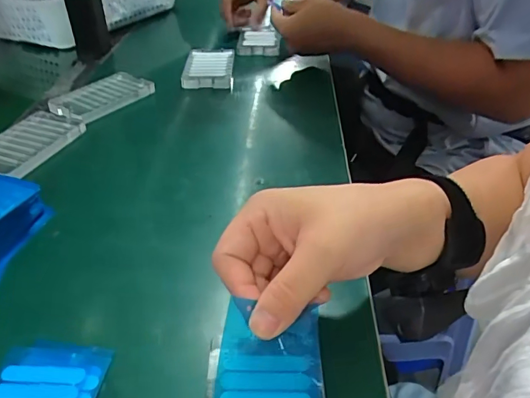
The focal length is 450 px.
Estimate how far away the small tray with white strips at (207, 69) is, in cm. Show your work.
Opposite edges: (183, 69), (232, 69)
True span ≈ 7.4 cm
Span in pixels = 232 - 183 = 49 px
Depth = focal length * true span / span in pixels = 450 * 7.4 / 49 = 68.0 cm
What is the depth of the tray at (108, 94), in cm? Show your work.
Opposite edges: (58, 115), (147, 79)
True span ≈ 12.7 cm
Span in pixels = sqrt((147 - 58)^2 + (115 - 79)^2) = 96 px
Depth = focal length * true span / span in pixels = 450 * 12.7 / 96 = 59.5 cm
